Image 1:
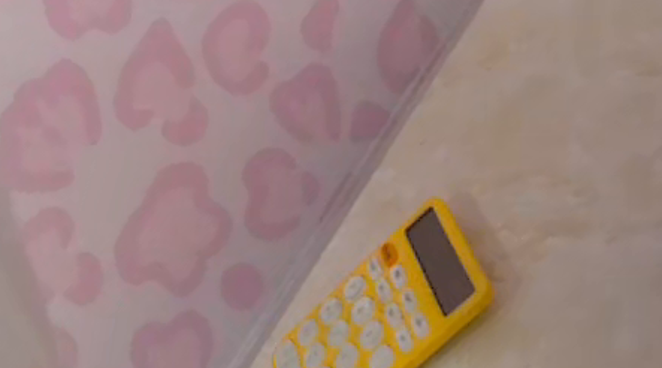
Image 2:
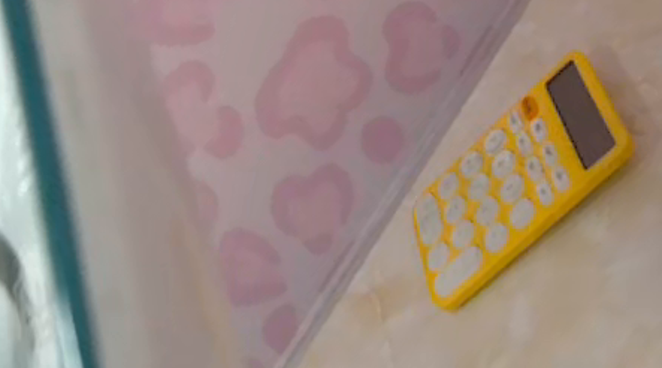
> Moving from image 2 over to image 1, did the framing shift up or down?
up
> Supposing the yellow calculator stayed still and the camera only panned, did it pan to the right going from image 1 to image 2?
no
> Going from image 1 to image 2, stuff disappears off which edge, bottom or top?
top
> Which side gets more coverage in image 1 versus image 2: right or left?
right
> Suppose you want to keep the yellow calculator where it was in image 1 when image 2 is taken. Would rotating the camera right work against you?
no
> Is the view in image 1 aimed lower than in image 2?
no
